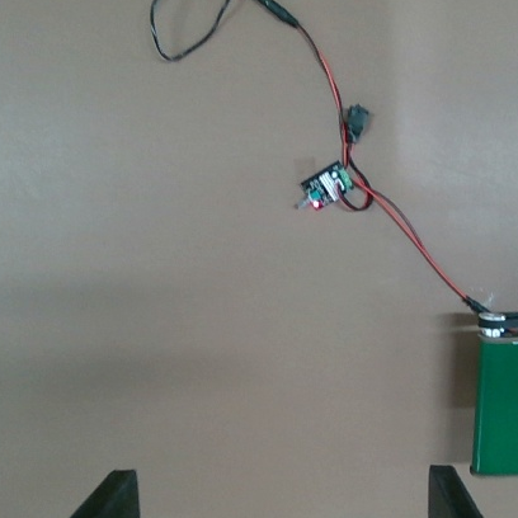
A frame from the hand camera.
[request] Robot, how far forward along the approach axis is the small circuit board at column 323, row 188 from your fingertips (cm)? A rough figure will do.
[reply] approx. 39 centimeters
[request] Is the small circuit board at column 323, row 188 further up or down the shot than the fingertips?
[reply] up
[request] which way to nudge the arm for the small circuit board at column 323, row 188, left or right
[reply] right
